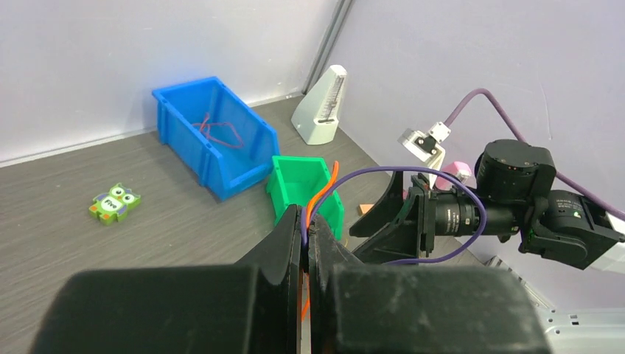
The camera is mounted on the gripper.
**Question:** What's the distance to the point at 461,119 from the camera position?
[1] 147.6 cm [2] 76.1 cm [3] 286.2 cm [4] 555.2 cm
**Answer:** 2

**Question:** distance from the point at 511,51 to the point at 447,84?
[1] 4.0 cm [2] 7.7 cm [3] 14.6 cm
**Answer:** 3

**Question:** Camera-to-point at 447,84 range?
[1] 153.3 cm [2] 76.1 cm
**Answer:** 2

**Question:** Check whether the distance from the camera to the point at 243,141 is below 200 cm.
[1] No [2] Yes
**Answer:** 2

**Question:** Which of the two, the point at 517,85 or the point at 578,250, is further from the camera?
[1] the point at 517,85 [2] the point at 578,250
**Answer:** 1

